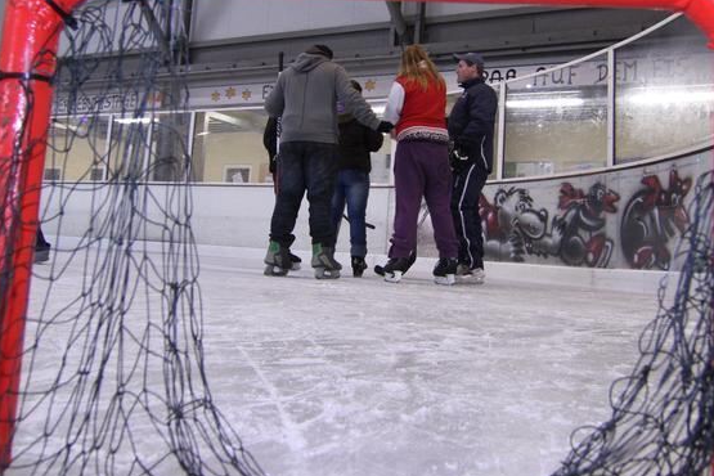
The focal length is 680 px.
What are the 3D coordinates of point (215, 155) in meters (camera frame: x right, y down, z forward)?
(-1.95, -1.17, 9.50)

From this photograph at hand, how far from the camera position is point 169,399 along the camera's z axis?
1.11 metres

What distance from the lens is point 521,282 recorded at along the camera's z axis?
566 centimetres

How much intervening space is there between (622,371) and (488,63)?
767 cm

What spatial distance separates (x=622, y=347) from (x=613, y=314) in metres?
1.07

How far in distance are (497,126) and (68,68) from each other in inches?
233

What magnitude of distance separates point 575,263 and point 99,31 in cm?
519

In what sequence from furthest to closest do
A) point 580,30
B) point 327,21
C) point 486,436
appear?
point 327,21
point 580,30
point 486,436

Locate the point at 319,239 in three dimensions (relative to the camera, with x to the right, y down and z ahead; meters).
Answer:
(-0.22, 0.00, 4.11)

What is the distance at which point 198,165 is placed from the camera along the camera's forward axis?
9.51m

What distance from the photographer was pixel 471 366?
170 cm

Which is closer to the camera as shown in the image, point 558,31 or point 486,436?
point 486,436

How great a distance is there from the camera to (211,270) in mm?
4949

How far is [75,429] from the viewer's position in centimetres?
115

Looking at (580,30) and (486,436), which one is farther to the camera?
(580,30)

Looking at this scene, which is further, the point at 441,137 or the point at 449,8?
the point at 449,8

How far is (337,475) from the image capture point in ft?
3.16

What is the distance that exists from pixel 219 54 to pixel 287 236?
784 centimetres

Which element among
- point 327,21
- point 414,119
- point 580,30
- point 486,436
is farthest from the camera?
point 327,21

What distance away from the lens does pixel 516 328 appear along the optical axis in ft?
7.82

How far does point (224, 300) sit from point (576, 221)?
3.79 m

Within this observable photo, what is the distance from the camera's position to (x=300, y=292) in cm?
327

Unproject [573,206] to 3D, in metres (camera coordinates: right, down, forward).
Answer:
(1.86, -0.28, 5.78)
